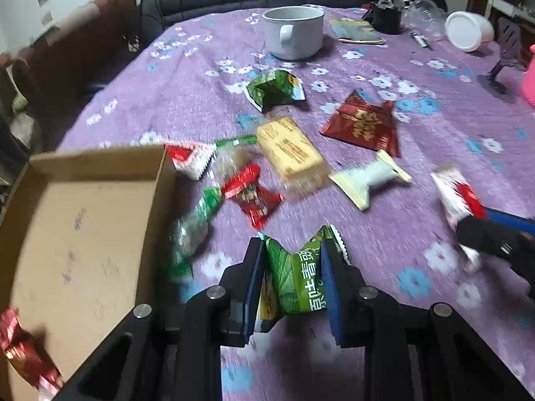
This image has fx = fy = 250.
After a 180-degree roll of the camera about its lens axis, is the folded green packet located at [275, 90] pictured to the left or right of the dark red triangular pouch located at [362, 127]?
right

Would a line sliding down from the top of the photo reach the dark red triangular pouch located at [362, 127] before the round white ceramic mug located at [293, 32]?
no

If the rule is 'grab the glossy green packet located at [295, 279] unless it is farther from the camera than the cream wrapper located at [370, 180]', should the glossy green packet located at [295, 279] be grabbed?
yes

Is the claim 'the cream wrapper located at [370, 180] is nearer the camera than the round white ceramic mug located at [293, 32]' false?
no

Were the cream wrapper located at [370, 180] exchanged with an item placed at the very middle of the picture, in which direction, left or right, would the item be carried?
right

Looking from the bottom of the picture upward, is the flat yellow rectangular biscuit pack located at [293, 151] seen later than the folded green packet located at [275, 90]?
no

